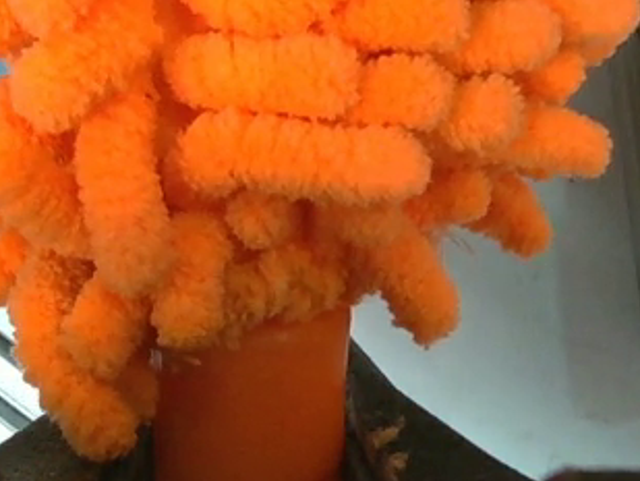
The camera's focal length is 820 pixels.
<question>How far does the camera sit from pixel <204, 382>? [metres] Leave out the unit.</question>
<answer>0.090</answer>
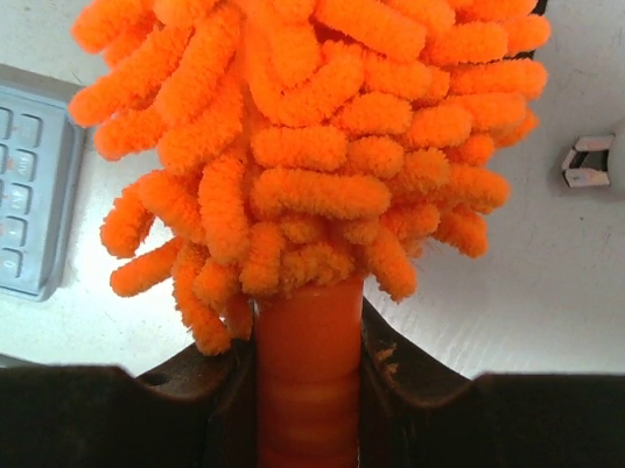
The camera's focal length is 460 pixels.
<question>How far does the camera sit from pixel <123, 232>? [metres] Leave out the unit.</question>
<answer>0.086</answer>
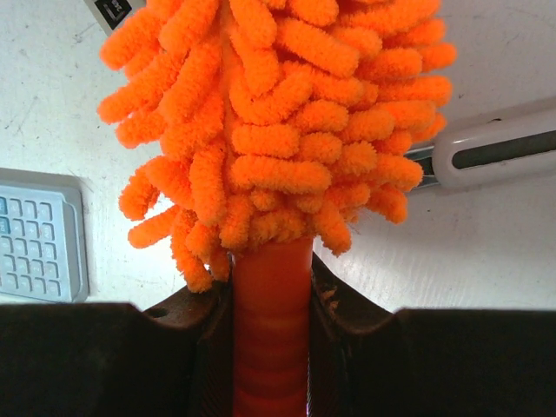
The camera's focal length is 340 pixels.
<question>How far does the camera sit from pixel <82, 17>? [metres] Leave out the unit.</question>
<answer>0.190</answer>
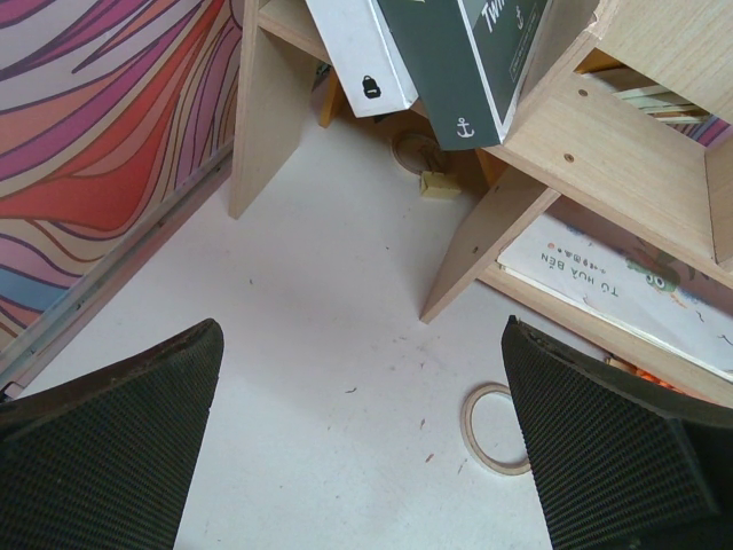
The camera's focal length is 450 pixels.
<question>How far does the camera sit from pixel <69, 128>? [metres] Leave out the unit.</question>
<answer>0.357</answer>
